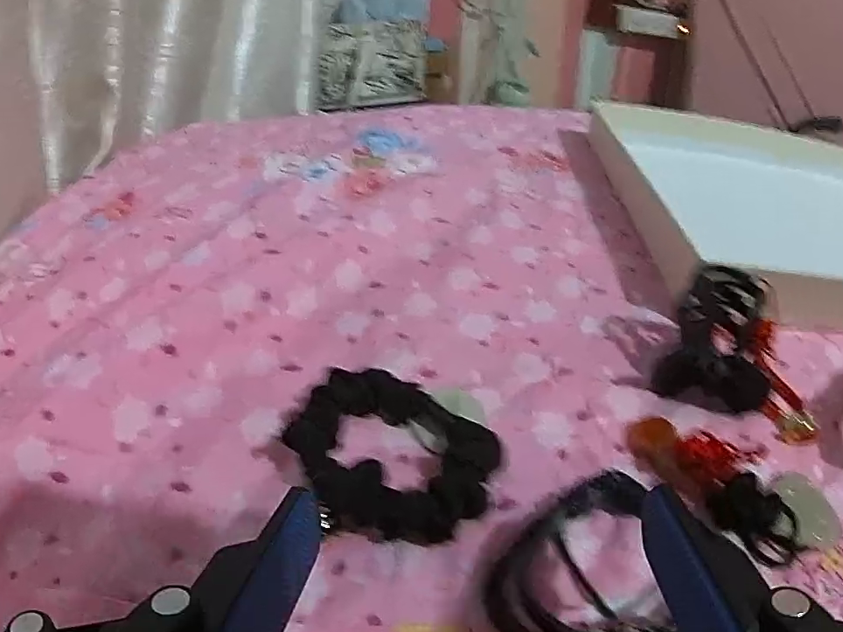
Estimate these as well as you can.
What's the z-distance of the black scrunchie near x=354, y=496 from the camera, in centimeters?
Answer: 13.9cm
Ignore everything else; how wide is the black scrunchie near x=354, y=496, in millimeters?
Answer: 61mm
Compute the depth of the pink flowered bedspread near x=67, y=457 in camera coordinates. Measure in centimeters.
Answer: 14.5cm
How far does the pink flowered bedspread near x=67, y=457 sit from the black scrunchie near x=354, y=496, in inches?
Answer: 4.3in
